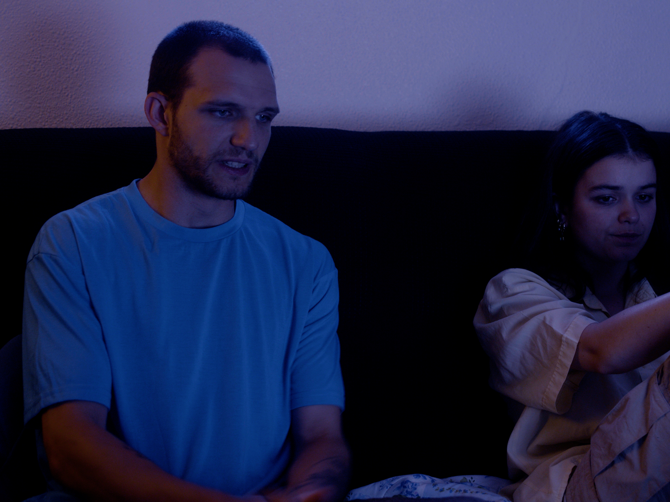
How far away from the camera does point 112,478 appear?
0.76m

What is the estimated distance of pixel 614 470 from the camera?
861mm

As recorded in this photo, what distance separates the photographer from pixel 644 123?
5.17 feet

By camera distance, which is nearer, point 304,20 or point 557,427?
point 557,427

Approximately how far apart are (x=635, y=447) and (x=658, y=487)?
0.20ft

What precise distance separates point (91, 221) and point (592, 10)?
1.35m

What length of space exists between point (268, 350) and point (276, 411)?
10 cm

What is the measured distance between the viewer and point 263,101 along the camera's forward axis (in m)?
0.96

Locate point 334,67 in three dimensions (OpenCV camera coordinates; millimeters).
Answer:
(1, -435, 1412)

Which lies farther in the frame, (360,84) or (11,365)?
(360,84)

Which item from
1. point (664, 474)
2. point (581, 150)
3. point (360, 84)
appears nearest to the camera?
point (664, 474)

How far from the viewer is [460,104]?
148 cm

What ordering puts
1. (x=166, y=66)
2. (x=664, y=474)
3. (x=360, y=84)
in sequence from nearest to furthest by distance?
(x=664, y=474), (x=166, y=66), (x=360, y=84)

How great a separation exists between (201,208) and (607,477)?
0.76m

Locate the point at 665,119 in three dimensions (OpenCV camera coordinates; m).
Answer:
(0.93, -0.37, 1.59)

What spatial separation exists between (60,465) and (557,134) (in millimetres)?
1109

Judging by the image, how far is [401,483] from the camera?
104 cm

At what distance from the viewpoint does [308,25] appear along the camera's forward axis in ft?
4.57

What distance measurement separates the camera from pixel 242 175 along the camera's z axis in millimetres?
968

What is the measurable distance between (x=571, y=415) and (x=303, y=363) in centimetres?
51

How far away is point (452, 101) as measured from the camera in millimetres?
1479

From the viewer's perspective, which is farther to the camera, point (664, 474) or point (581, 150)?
point (581, 150)

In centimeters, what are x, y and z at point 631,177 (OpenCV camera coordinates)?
(60, -15, 114)
